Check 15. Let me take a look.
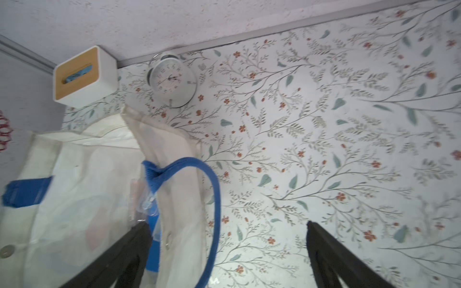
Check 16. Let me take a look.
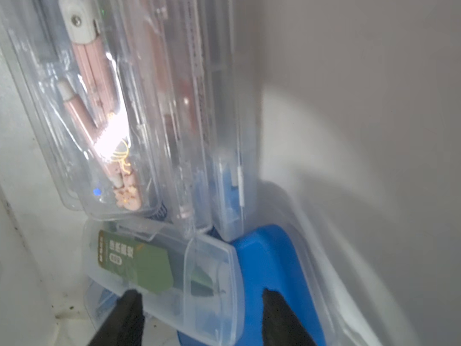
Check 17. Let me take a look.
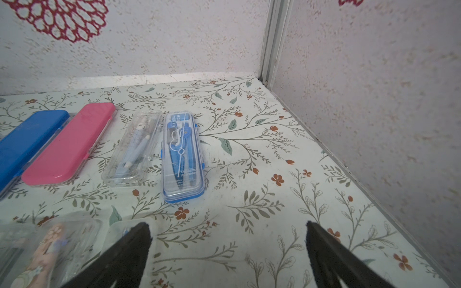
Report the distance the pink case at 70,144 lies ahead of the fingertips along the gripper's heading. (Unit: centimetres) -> Around 13.6 centimeters.
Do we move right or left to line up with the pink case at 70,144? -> Left.
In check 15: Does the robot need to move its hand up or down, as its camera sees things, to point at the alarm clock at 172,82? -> Up.
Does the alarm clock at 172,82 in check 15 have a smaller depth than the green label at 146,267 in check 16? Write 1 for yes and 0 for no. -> 0
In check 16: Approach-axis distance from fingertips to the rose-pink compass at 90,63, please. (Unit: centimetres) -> Around 5.8 centimeters.
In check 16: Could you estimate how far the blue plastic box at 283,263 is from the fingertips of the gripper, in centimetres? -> Around 4.0 centimeters.
